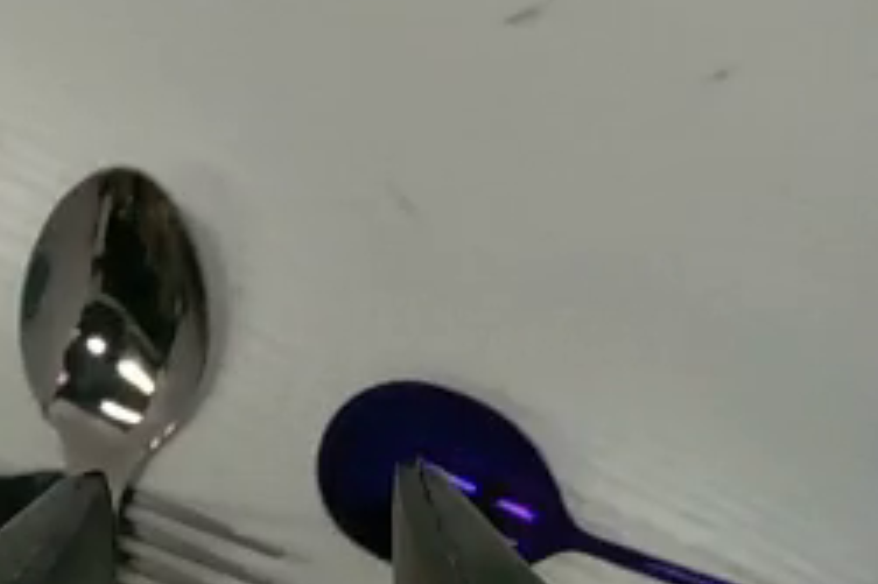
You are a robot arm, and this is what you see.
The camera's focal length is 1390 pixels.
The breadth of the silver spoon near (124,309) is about 4.0 cm.
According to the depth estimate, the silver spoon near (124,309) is 28.7 cm from the camera.
